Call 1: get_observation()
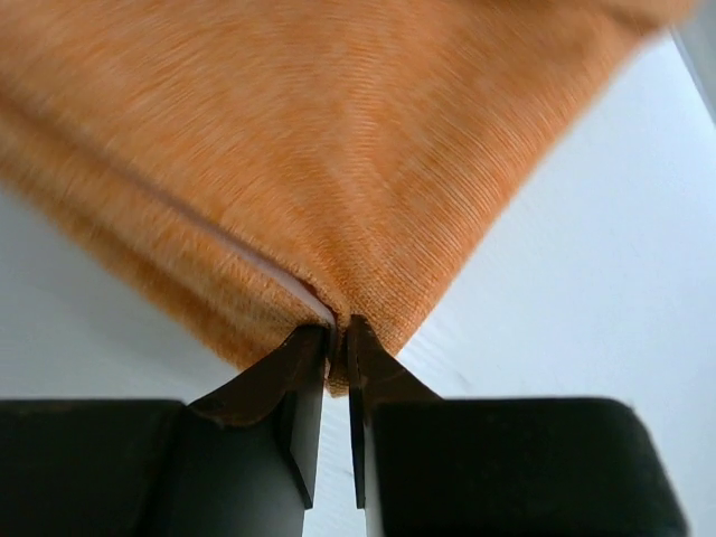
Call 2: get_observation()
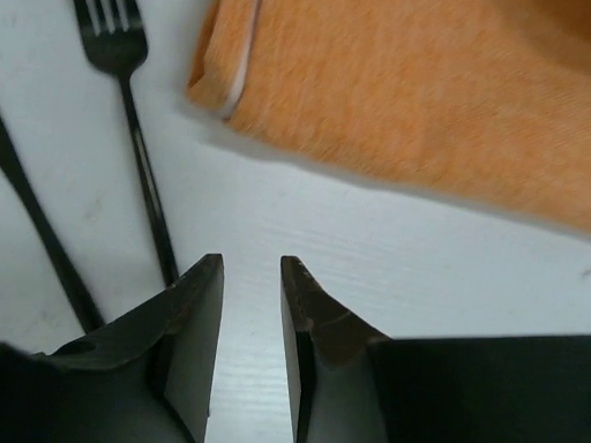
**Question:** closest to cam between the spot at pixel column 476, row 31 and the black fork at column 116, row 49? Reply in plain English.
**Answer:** That's the black fork at column 116, row 49.

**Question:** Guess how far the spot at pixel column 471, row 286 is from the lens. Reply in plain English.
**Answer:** Its depth is about 235 mm.

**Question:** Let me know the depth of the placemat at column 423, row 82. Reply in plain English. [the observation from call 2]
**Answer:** The camera is 203 mm from the placemat at column 423, row 82.

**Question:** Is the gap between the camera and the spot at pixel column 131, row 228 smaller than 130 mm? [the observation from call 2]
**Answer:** no

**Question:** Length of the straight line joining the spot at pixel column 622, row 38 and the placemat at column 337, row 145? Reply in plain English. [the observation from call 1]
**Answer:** Close to 146 mm.

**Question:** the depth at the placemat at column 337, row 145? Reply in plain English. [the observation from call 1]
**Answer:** The depth is 143 mm.

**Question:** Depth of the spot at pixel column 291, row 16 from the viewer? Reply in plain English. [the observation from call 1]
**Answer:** The spot at pixel column 291, row 16 sits about 137 mm away.

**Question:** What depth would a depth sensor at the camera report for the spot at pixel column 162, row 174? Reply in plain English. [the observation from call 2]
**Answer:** I'd say 192 mm.

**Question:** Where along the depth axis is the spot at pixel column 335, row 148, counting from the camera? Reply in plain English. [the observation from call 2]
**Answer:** Roughly 187 mm.

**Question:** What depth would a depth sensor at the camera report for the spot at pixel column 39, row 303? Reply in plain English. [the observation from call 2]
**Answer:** 183 mm from the camera.

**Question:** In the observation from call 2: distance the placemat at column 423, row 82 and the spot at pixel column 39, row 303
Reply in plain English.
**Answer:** Roughly 191 mm in a straight line.

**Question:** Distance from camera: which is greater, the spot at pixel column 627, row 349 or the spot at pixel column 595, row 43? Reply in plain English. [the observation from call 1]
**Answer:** The spot at pixel column 627, row 349, it's more distant.

